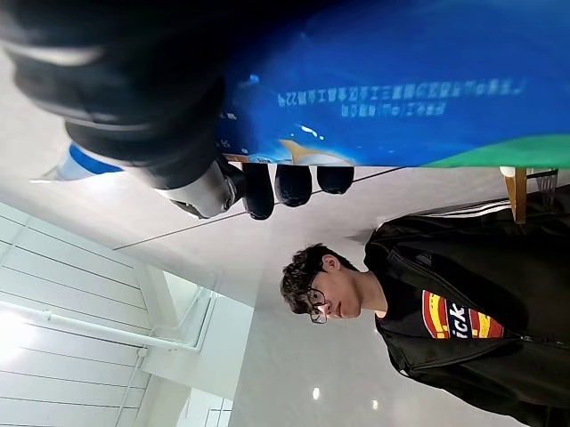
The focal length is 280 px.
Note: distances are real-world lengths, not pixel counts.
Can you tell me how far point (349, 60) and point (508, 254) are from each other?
571 mm

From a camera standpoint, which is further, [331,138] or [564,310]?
[564,310]

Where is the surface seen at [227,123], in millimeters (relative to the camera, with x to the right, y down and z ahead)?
(-13, -32, 85)

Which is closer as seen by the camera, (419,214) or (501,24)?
(501,24)

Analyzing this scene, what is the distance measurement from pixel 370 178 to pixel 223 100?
0.54 metres

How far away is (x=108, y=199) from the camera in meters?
0.95

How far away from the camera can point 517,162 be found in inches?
2.39

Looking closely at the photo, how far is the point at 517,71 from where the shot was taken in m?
0.05

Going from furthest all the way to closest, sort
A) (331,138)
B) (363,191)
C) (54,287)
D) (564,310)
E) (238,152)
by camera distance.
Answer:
(54,287) → (363,191) → (564,310) → (238,152) → (331,138)

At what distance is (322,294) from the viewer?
0.68 m

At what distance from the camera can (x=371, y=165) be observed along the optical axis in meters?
0.08

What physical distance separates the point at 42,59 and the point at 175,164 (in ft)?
0.10

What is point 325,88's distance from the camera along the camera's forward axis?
0.207 ft

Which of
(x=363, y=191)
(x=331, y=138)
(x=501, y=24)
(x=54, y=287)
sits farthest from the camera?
(x=54, y=287)

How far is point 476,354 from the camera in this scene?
0.51 meters

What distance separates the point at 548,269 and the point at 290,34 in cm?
58.0

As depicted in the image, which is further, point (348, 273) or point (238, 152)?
point (348, 273)

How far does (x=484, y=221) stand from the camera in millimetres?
502

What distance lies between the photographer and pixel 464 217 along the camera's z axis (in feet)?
1.73

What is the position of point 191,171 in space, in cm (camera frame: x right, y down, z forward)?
(-2.2, -1.5, 7.7)

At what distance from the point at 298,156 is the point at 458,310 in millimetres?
578

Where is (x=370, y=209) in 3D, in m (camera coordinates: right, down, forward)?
(0.226, -0.042, 0.649)

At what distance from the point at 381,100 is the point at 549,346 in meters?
0.58
